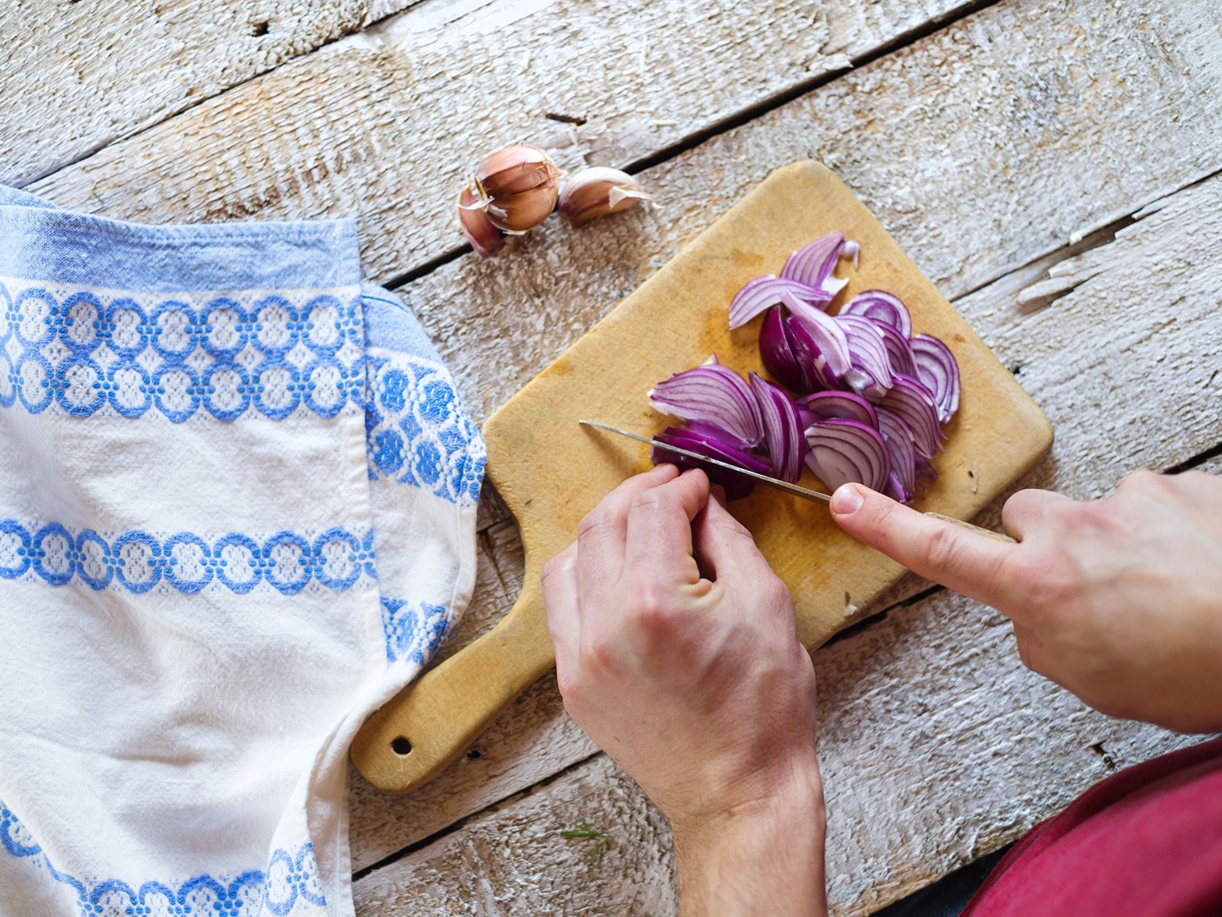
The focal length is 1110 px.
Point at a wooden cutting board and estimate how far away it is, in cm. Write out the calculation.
Position in the image: (601, 461)
Opposite edges: (352, 749), (924, 280)
Size in pixels = sqrt((924 - 352)**2 + (749 - 280)**2) = 740 px
True size ~ 32.5 cm
Distance from the camera = focal length * true size / size in pixels = 1110 * 32.5 / 740 = 48.8 cm
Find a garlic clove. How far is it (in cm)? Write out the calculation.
Position in the image: (599, 194)
Opposite edges: (559, 203), (639, 186)
Size in pixels = sqrt((639 - 559)**2 + (203 - 186)**2) = 82 px
True size ~ 3.6 cm
Distance from the camera = focal length * true size / size in pixels = 1110 * 3.6 / 82 = 48.7 cm
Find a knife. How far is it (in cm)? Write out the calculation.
Position in the image: (768, 479)
Opposite edges: (578, 420), (1014, 541)
Size in pixels = sqrt((1014 - 578)**2 + (541 - 420)**2) = 452 px
True size ~ 19.0 cm
Distance from the camera = focal length * true size / size in pixels = 1110 * 19.0 / 452 = 46.7 cm
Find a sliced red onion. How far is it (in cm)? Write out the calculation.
Position in the image: (779, 429)
Opposite edges: (754, 373), (794, 482)
Size in pixels = sqrt((794 - 754)**2 + (482 - 373)**2) = 116 px
True size ~ 5.0 cm
Distance from the camera = focal length * true size / size in pixels = 1110 * 5.0 / 116 = 47.8 cm
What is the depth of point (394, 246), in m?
0.513
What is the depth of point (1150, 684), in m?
0.386
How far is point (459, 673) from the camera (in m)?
0.483
